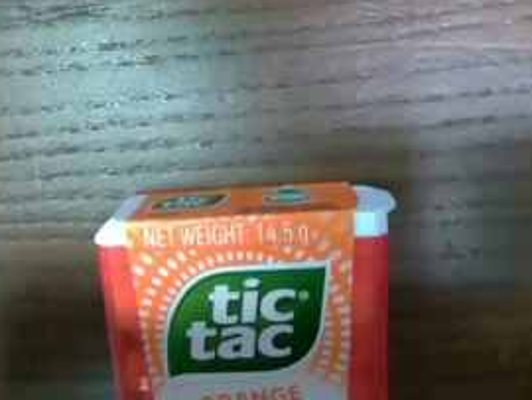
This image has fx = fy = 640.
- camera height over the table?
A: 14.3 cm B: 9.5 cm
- B
